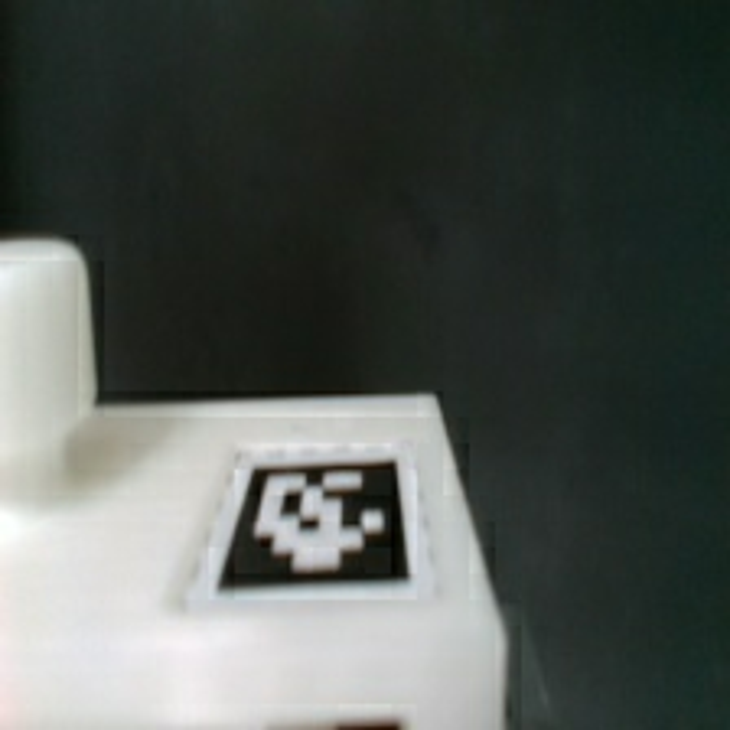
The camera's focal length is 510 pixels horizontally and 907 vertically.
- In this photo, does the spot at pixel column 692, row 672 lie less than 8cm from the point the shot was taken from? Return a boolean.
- False
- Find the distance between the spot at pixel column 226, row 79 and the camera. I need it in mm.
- It's about 123mm away.
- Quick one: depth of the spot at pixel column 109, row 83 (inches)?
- Maybe 4.8in.
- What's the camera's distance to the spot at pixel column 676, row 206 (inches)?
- Roughly 5.2in.
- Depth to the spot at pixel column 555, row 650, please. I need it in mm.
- I'd say 150mm.
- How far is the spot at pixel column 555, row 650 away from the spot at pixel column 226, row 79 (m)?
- Around 0.125m, point to point.
